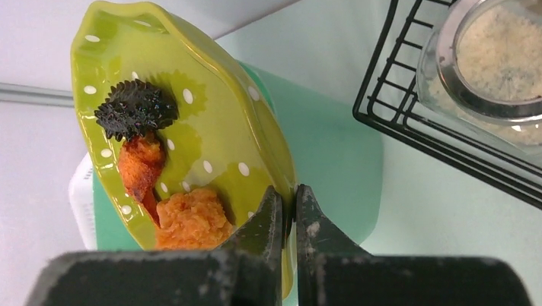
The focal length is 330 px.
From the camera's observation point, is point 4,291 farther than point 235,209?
Yes

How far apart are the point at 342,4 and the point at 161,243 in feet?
1.289

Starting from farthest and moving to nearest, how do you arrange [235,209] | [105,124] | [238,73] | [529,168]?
1. [529,168]
2. [105,124]
3. [235,209]
4. [238,73]

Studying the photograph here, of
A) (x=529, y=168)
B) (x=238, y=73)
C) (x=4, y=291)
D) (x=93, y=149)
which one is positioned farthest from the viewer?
(x=4, y=291)

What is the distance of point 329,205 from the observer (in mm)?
273

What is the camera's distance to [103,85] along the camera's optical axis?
0.211 metres

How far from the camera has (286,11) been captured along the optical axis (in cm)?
49.6

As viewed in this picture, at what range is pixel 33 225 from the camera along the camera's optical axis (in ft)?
2.193

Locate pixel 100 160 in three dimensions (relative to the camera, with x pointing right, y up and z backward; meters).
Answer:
(-0.118, -0.005, -0.234)

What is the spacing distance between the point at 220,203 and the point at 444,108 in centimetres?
15.1

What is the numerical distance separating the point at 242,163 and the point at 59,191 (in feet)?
2.326

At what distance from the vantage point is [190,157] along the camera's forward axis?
185 mm

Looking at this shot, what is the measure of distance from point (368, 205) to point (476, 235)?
0.409 feet

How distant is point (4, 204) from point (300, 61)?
607 mm

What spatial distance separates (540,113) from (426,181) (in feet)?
0.870

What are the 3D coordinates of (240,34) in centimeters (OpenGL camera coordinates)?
(-5.0, 19.8, -55.0)

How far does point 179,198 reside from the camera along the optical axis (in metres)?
0.188

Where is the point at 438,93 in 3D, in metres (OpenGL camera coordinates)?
(0.106, 0.038, -0.200)

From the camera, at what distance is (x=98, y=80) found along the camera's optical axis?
0.210 meters

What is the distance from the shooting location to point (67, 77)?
0.668 meters

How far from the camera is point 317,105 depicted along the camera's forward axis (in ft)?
0.876

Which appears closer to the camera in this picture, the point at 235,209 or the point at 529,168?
the point at 235,209
